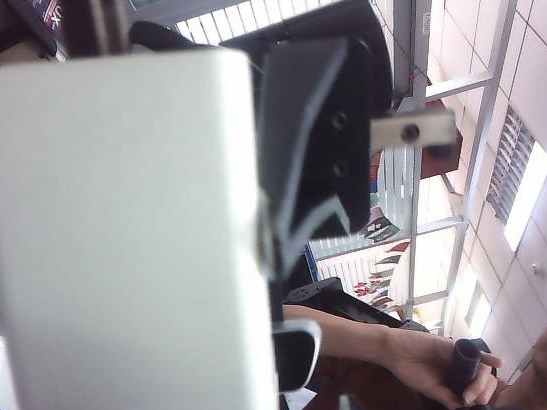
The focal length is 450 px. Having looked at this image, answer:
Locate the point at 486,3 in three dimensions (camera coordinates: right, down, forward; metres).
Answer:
(1.118, -1.057, 2.424)

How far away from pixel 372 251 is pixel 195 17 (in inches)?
74.00

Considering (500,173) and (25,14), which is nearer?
(25,14)

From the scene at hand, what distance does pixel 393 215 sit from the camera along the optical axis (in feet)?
9.072

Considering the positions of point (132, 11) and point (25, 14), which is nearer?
point (25, 14)

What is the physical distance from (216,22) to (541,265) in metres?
2.187

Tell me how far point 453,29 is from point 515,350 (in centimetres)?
221.2

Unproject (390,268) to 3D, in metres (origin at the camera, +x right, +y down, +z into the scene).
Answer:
(0.825, 0.449, 3.194)

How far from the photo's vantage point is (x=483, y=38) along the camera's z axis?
2529 mm

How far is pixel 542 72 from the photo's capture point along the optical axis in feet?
7.130

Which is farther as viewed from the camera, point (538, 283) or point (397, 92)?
point (538, 283)

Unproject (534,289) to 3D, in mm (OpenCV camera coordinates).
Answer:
(1565, 508, 2725)

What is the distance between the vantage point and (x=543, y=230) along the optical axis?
2476 millimetres

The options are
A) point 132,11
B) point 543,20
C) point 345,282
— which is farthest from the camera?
point 345,282

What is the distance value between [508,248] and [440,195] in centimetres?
53.4

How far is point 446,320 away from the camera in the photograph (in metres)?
3.866

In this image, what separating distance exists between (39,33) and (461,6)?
92.57 inches

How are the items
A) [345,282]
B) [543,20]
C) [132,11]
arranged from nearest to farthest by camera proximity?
1. [132,11]
2. [543,20]
3. [345,282]

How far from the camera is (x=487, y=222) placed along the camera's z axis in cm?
310.6

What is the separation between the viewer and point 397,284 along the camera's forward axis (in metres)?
3.356

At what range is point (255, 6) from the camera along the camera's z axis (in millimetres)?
1763

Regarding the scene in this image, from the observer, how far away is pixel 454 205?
3034 mm

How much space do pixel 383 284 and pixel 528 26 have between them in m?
1.876
